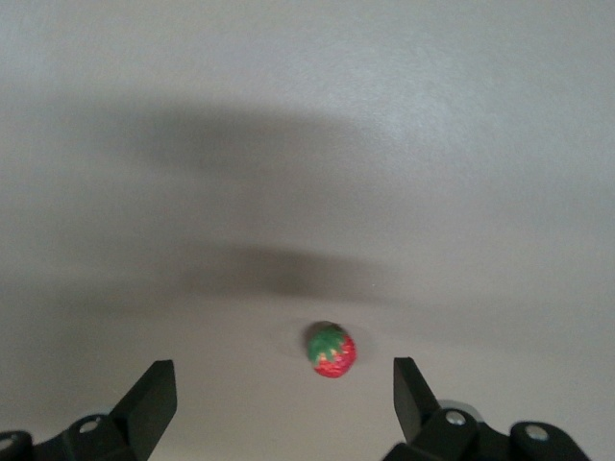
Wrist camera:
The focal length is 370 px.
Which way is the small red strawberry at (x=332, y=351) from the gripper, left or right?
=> right
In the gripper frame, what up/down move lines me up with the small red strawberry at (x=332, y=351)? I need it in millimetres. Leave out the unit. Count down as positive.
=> 24
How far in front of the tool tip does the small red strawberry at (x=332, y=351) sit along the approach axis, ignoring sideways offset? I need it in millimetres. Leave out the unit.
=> 69
